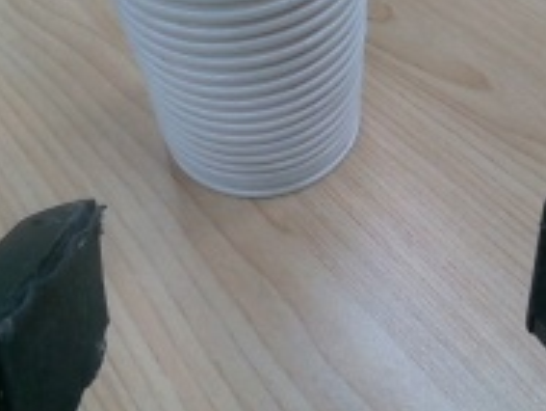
the desk located at x=524, y=76 depth value - 235 mm
the point at x=273, y=137 camera distance - 190 mm
the point at x=258, y=96 or the point at x=18, y=68 nearer camera - the point at x=258, y=96
estimated depth of the point at x=119, y=41 - 262 mm
range to the point at x=457, y=363 - 183 mm
nearer item, the point at x=446, y=235 vs the point at x=70, y=70 - the point at x=446, y=235
